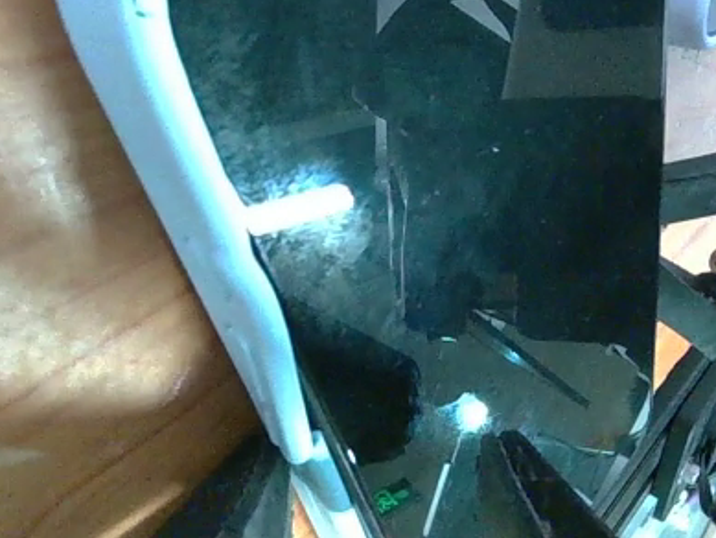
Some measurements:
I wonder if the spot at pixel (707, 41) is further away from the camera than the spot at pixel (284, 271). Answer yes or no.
yes
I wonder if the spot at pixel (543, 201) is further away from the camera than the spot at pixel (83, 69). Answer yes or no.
yes
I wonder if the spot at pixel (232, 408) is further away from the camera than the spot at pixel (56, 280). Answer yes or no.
yes
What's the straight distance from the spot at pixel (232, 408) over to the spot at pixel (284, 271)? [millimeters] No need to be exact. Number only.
26
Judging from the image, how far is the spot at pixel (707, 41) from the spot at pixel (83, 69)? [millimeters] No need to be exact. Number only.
125
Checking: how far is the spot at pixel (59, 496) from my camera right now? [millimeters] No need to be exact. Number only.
74
